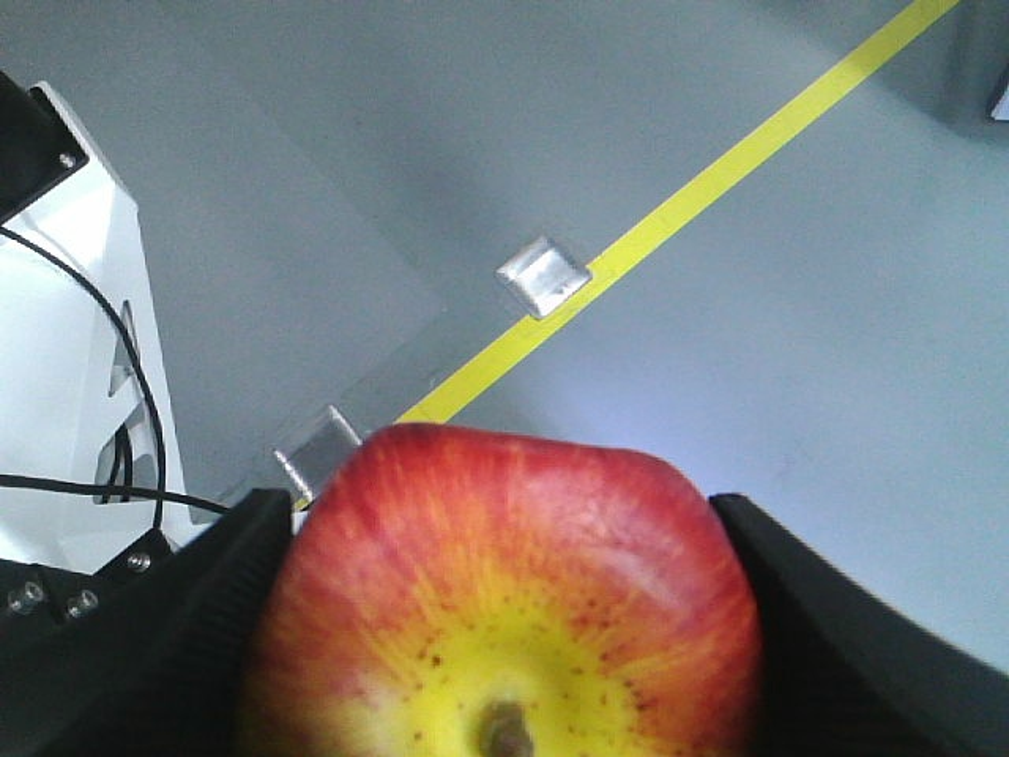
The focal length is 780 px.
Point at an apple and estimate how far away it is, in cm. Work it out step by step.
Location: (489, 595)
Edge pixels: (273, 590), (749, 590)
Size in the image = 749 - 273 = 476 px
Physical size ≈ 6.0 cm
Distance from the camera = focal length × physical size / size in the image = 780 × 6.0 / 476 = 9.8 cm
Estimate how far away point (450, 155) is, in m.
1.377
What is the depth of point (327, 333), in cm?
125.0
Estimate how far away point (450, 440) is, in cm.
10.5
